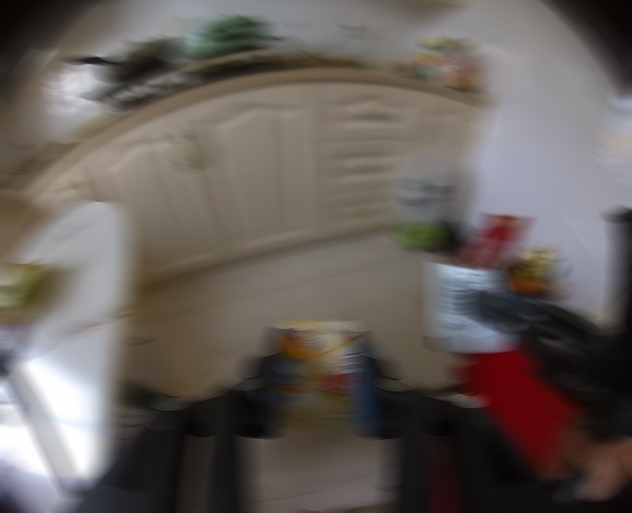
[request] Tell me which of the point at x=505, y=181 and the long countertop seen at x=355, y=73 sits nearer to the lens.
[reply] The long countertop seen at x=355, y=73
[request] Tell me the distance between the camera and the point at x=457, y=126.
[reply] Around 802 mm
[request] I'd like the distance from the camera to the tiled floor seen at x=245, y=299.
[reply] Around 980 mm
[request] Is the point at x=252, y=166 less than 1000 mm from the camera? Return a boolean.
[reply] True
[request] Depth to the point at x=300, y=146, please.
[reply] Around 745 mm
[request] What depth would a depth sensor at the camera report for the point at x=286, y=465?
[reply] Around 605 mm
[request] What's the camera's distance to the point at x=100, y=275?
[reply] Around 202 mm
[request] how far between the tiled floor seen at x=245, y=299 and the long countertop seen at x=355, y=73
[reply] Around 920 mm
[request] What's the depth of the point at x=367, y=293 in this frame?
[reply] Around 1011 mm
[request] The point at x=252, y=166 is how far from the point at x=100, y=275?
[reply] Around 659 mm
